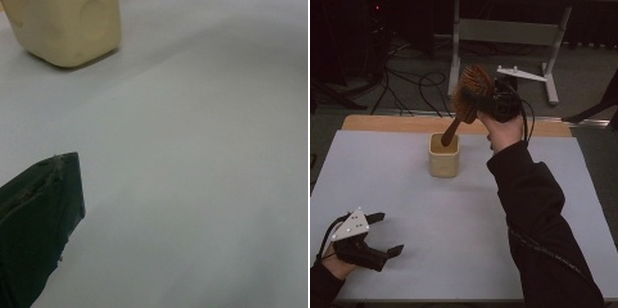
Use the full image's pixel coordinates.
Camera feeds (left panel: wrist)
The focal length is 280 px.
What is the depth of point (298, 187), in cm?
18.9
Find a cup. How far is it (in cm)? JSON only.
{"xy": [66, 30], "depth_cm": 23.4}
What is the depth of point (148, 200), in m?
0.17
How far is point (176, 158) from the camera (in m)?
0.20
